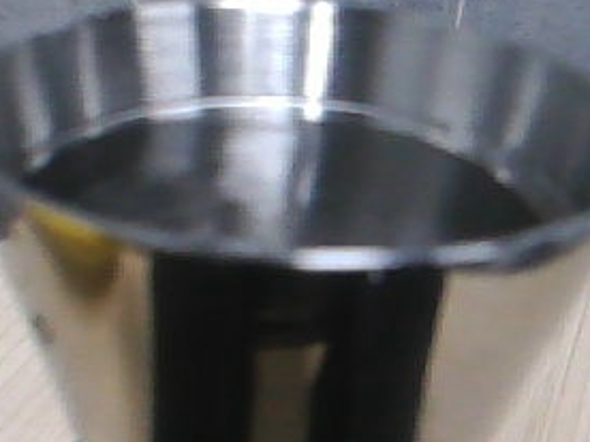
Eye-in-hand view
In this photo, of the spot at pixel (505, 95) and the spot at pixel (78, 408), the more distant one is the spot at pixel (505, 95).
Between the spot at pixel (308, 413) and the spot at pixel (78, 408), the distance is 1.7 cm.
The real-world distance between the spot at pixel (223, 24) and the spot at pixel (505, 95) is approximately 2.8 cm.
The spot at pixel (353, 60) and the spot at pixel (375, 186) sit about 1.3 cm from each other.
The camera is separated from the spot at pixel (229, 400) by 6.1 cm.
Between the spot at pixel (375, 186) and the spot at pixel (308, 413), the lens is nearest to the spot at pixel (308, 413).
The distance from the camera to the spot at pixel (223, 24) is 10.4 cm.
